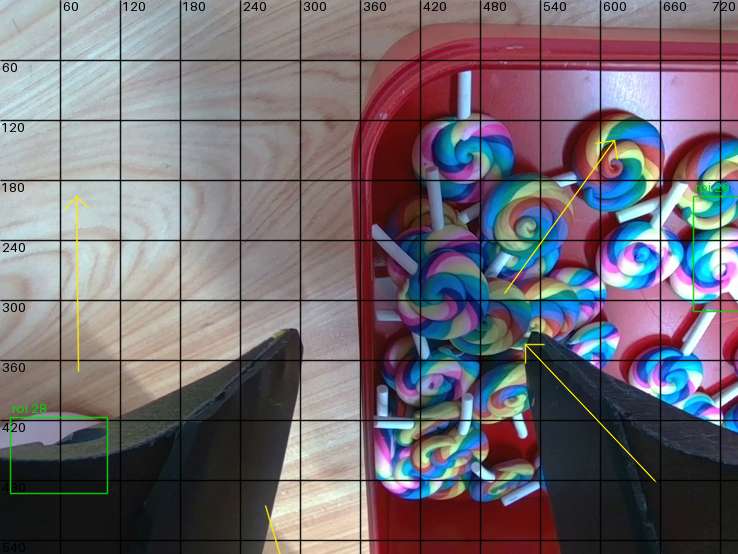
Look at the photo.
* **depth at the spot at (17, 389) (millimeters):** 193
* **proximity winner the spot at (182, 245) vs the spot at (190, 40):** spot at (190, 40)
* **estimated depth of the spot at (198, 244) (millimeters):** 161
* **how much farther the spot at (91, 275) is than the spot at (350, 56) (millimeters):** 36
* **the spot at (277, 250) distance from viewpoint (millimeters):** 161
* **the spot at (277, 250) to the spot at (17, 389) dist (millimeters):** 116
